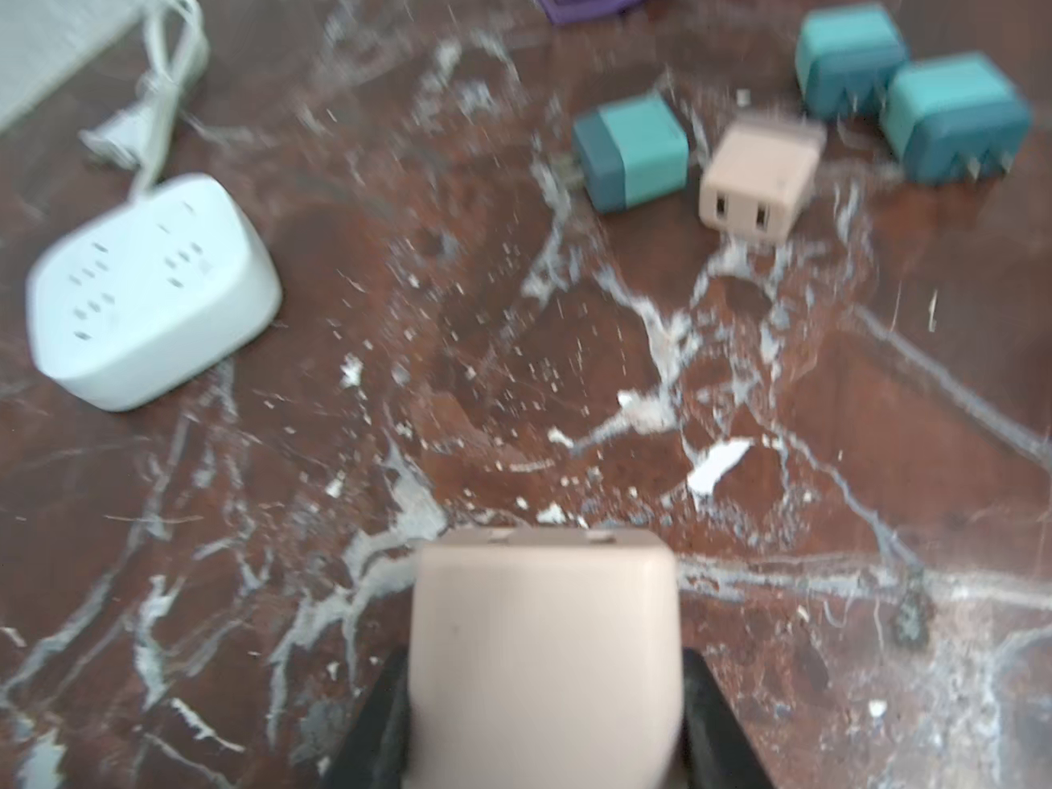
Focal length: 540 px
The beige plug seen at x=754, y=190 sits 22.5 cm from the camera.
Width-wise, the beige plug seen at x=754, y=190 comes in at 4.3 cm.
